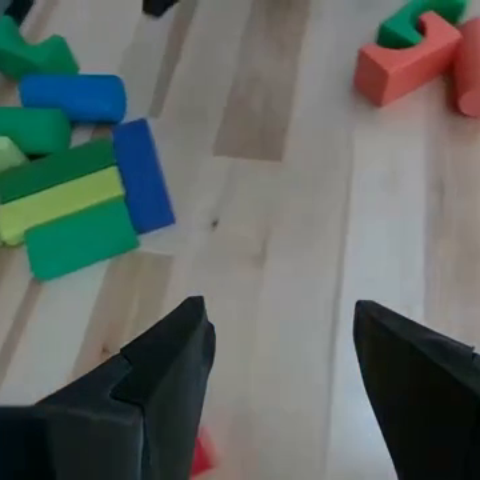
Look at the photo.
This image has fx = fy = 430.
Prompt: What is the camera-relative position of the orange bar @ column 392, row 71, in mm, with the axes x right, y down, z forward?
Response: (91, -105, 263)

